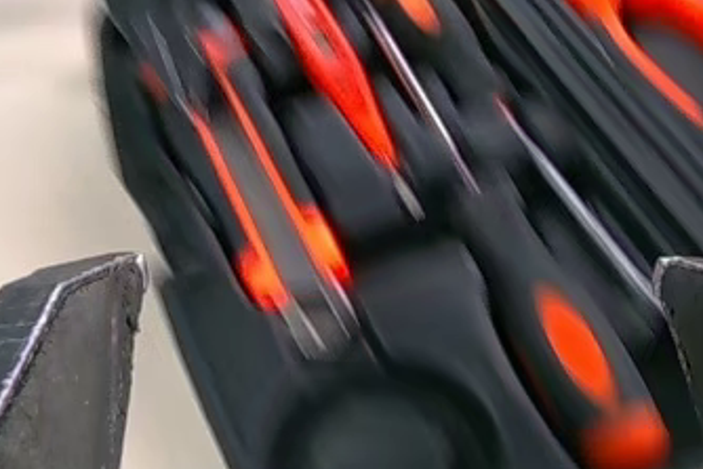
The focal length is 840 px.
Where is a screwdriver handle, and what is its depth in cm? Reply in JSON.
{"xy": [579, 371], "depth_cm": 20.9}
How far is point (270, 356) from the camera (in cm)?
22.0
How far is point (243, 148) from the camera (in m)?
0.266
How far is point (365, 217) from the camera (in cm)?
25.2
